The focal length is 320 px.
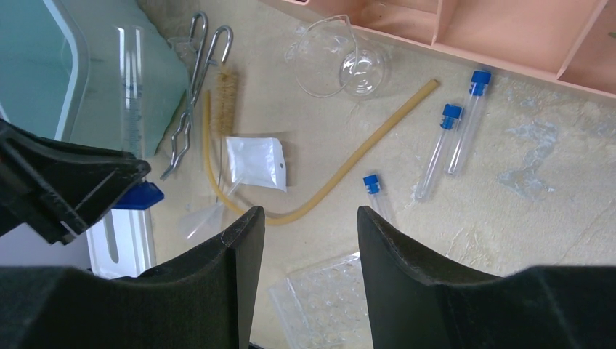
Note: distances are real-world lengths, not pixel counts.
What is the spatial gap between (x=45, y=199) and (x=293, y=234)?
0.227 meters

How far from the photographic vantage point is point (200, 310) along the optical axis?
6.5 centimetres

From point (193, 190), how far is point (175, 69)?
16.6 cm

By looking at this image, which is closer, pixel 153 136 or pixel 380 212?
pixel 380 212

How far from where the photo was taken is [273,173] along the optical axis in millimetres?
360

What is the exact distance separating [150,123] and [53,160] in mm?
204

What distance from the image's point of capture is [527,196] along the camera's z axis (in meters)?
0.240

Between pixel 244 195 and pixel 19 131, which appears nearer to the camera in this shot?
pixel 19 131

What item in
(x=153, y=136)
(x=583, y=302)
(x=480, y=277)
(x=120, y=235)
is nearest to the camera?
(x=583, y=302)

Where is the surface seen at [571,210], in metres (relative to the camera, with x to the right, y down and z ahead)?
(0.187, 0.022, 0.226)

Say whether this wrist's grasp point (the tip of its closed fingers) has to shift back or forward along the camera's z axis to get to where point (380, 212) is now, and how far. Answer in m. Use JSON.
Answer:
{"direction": "forward", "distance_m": 0.155}

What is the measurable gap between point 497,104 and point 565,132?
0.049 metres

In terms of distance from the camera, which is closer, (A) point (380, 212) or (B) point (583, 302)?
(B) point (583, 302)

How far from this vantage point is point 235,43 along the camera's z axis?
374mm

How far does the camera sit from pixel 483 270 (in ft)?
0.863

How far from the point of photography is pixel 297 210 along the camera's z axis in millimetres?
358

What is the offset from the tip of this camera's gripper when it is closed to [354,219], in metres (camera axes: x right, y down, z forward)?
(0.042, 0.025, 0.172)

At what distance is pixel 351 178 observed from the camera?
31.7 cm

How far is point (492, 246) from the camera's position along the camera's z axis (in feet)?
0.842

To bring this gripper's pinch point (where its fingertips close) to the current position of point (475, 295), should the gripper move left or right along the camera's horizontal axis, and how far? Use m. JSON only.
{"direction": "right", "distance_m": 0.025}

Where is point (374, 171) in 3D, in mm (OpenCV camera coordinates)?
(58, -8, 303)

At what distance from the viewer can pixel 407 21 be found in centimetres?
25.8

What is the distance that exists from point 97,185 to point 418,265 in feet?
0.921

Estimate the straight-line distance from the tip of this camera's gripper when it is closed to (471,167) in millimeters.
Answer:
171

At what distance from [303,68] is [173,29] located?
0.229m

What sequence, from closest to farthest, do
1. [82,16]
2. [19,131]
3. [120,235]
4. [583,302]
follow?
[583,302], [19,131], [82,16], [120,235]

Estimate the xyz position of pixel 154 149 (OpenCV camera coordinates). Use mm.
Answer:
(-241, -46, 475)
